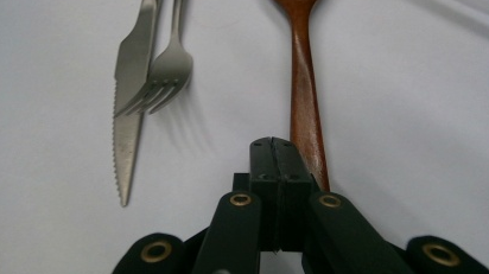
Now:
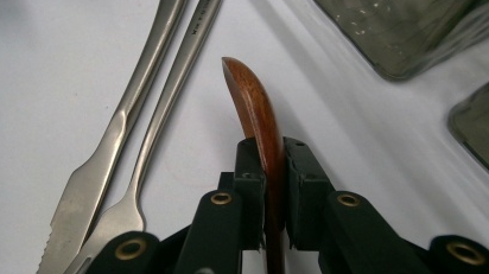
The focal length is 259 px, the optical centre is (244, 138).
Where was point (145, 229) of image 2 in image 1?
[192, 60]
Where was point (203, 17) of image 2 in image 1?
out of view
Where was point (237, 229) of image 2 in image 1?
on the gripper
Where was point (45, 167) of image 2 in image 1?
[95, 51]
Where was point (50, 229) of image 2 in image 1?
[115, 80]
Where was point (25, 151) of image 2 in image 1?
[73, 47]
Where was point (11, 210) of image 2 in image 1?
[76, 83]
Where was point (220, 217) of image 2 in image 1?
on the gripper
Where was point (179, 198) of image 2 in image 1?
[212, 36]
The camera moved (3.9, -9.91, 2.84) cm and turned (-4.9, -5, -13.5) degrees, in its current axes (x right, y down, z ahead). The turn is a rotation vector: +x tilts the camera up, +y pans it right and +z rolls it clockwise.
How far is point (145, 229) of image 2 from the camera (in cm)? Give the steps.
Match in image 1: (192, 60)
Lens distortion: small
Corrected for the turn = (192, 60) rotated by (4.9, 5, 13.5) degrees = (236, 29)
Parallax in y = 29 - 229 = -200 px
Pixels from centre = 29 - 138 = -109 px
Depth = (focal length × move down - pixels from centre × move ahead) / parallax = (259 × (-9.91) - (-109) × 2.84) / (-200) = (-2566.69 - (-309.56)) / (-200) = -2257.13 / (-200) = 11.3 cm
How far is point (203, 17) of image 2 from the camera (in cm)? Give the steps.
Match in image 1: out of view, so can't triangulate
Depth by eye ≈ 14.8 cm
